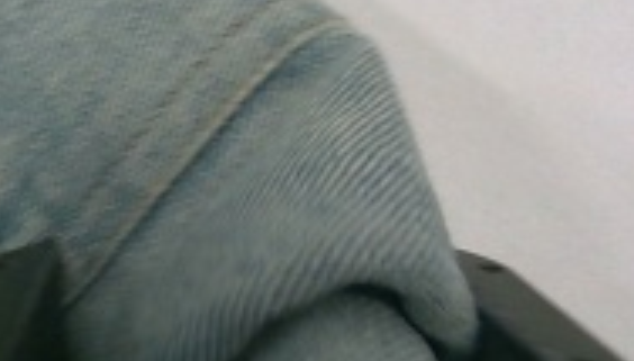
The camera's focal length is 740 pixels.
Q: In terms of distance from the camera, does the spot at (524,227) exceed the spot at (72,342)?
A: yes
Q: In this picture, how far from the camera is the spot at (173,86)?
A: roughly 9.7 cm
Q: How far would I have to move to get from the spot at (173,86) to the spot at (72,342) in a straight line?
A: roughly 3.7 cm
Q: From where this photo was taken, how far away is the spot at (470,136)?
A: roughly 12.7 cm
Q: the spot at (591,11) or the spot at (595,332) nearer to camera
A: the spot at (595,332)
